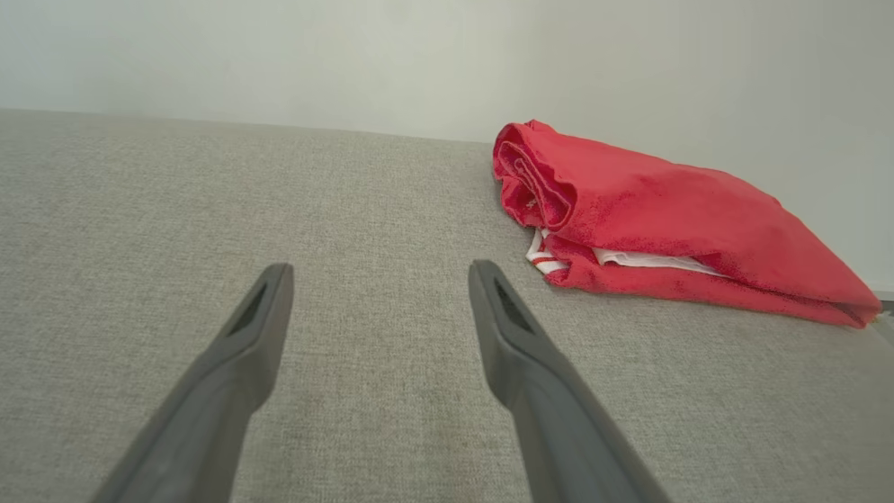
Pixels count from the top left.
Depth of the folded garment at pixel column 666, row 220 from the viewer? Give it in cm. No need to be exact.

24

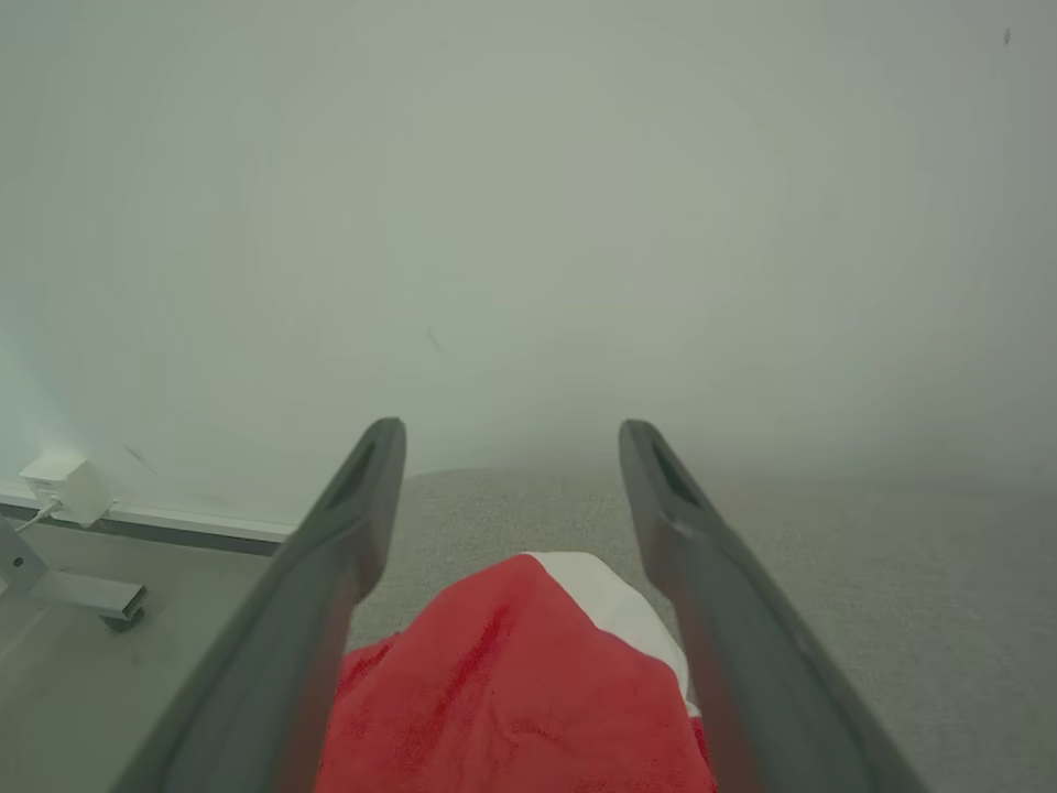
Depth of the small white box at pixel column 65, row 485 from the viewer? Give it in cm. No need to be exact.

68

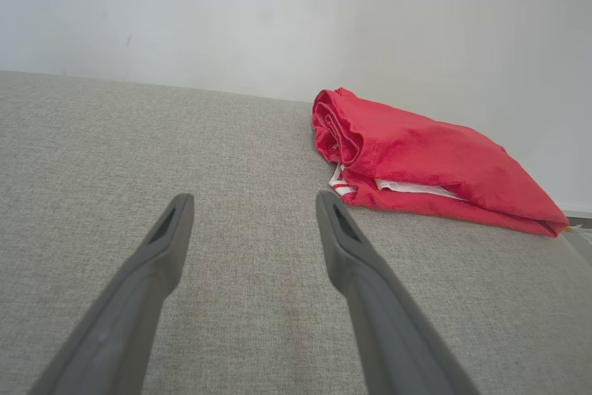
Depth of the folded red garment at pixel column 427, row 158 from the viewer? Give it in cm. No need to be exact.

25

